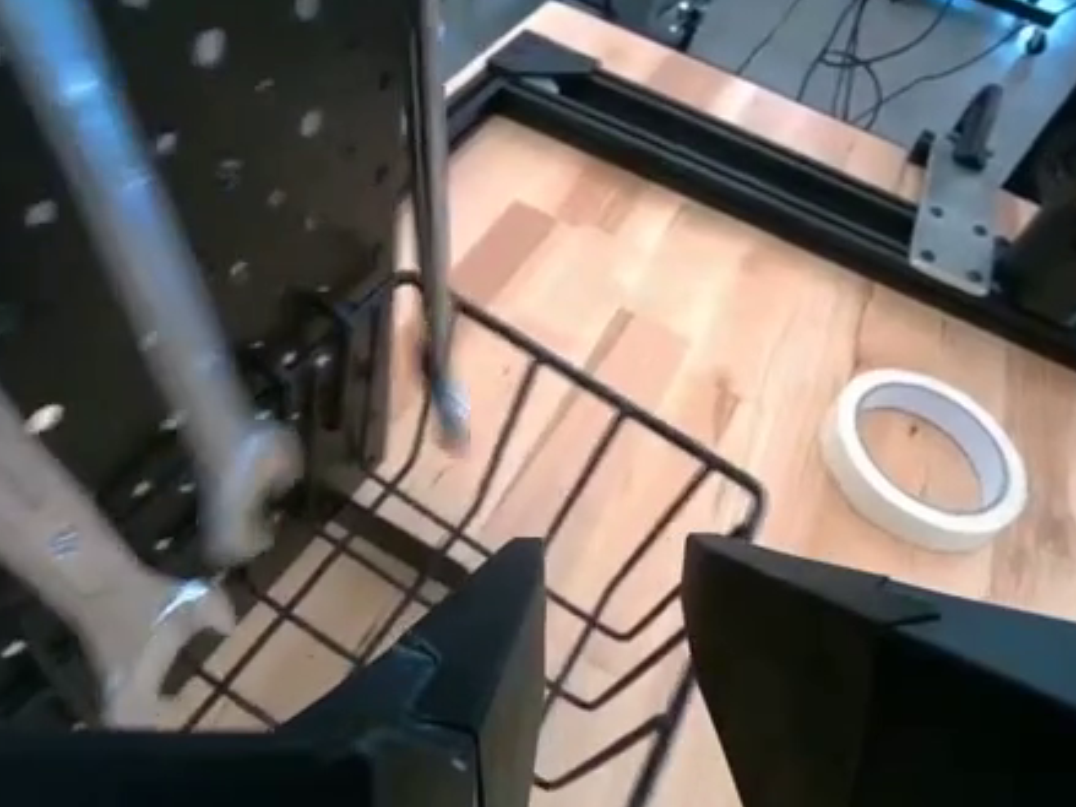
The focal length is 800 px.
1. How wide do my fingers need to spread to hold the tape roll at (883, 391) (mm)? Number only.
99
2. Please tell me whether the tape roll at (883, 391) or the thin silver wrench at (427, 96) is farther from the camera.
tape roll
